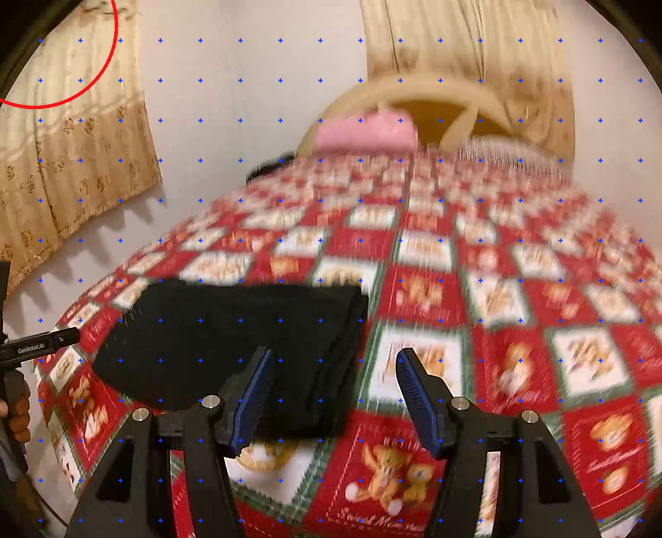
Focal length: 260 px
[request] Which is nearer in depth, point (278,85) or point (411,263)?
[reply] point (411,263)
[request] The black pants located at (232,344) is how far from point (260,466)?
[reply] around 9.8 centimetres
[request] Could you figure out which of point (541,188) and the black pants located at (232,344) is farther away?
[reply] point (541,188)
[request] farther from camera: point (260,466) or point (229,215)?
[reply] point (229,215)
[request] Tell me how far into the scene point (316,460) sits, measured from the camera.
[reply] around 13.7 centimetres
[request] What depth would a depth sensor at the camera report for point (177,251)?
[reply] around 45.5 centimetres
